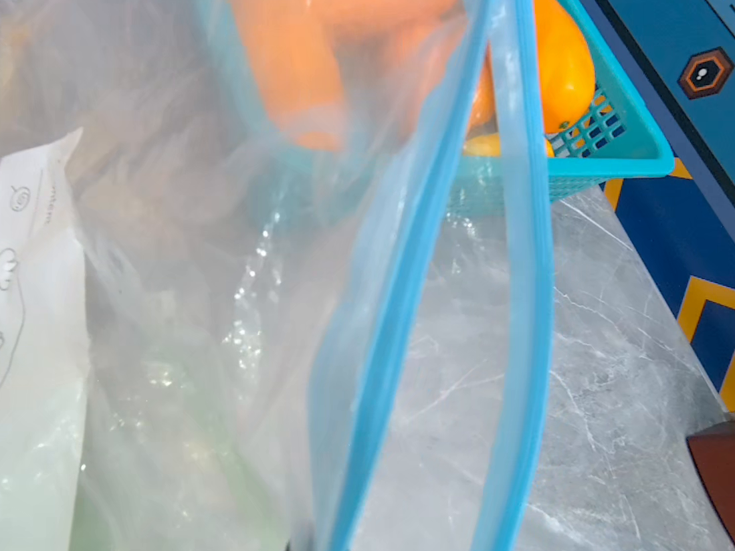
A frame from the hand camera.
| farther item, the spot at (x=679, y=200) vs the spot at (x=709, y=401) | The spot at (x=679, y=200). |
| depth at the spot at (x=186, y=449) | 21.0cm. |
| the spot at (x=186, y=449) to the spot at (x=731, y=8) dist | 62.9cm. |
| lens-to-spot at (x=647, y=285) distance | 49.5cm. |
